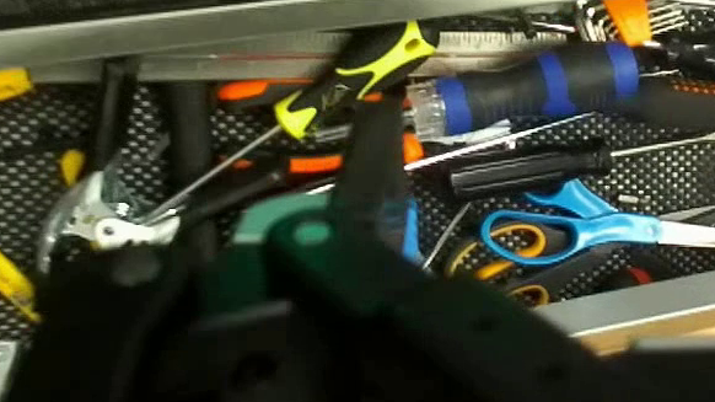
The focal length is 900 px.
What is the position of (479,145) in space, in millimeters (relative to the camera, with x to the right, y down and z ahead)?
(77, -35, 568)

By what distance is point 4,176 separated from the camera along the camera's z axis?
0.567 metres

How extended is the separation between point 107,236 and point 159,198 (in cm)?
3.5

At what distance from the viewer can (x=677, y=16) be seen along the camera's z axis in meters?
0.554

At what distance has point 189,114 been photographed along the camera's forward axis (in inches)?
21.03

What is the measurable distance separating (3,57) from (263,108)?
136mm

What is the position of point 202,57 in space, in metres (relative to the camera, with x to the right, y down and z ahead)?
(-0.084, -0.080, 0.516)

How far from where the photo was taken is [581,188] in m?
0.598

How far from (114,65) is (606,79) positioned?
0.925 ft

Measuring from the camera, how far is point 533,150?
0.578m

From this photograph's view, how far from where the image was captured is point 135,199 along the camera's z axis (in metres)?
0.567

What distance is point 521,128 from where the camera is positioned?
57.2 cm

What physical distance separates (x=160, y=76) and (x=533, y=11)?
8.62 inches

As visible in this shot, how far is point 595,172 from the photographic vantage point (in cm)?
58.6

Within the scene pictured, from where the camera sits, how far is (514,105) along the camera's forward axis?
537 millimetres

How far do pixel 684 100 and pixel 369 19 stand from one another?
22.4 cm

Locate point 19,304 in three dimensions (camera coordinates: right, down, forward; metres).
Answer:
(-0.198, 0.059, 0.598)

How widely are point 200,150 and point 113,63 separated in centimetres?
6.8
